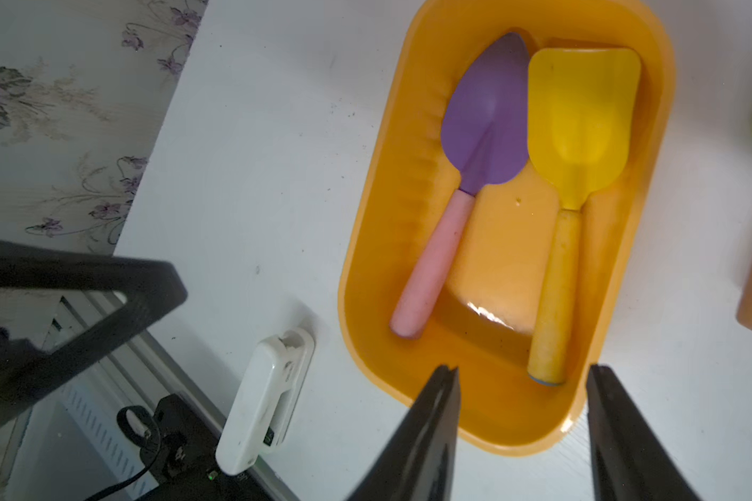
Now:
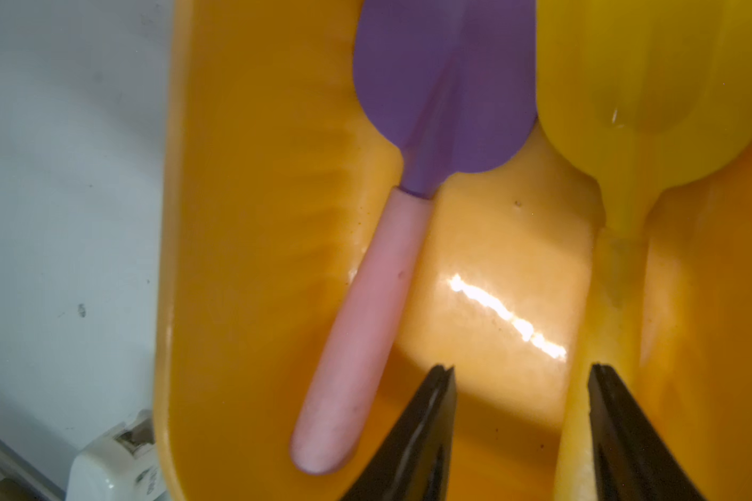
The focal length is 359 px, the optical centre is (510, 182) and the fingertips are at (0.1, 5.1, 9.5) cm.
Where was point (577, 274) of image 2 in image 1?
[546, 236]
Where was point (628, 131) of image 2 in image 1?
[571, 164]
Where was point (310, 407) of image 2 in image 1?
[403, 299]
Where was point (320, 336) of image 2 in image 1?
[408, 269]
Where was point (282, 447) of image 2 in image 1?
[388, 320]
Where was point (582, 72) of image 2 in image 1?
[549, 136]
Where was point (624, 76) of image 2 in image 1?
[568, 138]
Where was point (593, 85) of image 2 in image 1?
[554, 141]
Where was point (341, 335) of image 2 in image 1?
[423, 261]
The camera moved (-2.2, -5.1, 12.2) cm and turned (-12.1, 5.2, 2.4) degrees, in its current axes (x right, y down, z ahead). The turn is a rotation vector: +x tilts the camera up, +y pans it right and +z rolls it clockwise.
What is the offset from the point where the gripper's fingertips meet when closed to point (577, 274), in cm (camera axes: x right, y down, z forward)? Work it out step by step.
Same point in image 1: (546, 236)
Lens distortion: small
Without the rotation = (546, 236) rotated by (12.1, -5.2, -2.4) degrees = (514, 159)
Disparity in y = 159 - 274 = -115 px
Pixels from centre = 159 - 182 = -23 px
Depth = (focal length * move down - pixels from centre * move ahead) / disparity = (359 * (-5.1) - (-23) * 12.2) / (-115) = (-1830.9 - (-280.6)) / (-115) = -1550.3 / (-115) = 13.5 cm
Right of the camera ≈ 2.5 cm
Down from the camera ≈ 3.2 cm
Offset = (right, down, depth) - fingertips = (2.5, 3.2, 13.5) - (0.1, 5.1, 9.5) = (2.4, -1.9, 4.0) cm
Between the fingers? no
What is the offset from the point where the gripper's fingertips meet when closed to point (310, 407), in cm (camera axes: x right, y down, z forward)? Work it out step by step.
Same point in image 1: (403, 299)
Lens distortion: small
Without the rotation = (403, 299) rotated by (12.1, -5.2, -2.4) degrees = (376, 227)
Disparity in y = 227 - 407 = -180 px
Pixels from centre = 227 - 182 = 45 px
Depth = (focal length * move down - pixels from centre * move ahead) / disparity = (359 * (-5.1) - 45 * 12.2) / (-180) = (-1830.9 - 549) / (-180) = -2379.9 / (-180) = 13.2 cm
Right of the camera ≈ -7.4 cm
Down from the camera ≈ 7.8 cm
Offset = (right, down, depth) - fingertips = (-7.4, 7.8, 13.2) - (0.1, 5.1, 9.5) = (-7.5, 2.7, 3.7) cm
Between the fingers? no
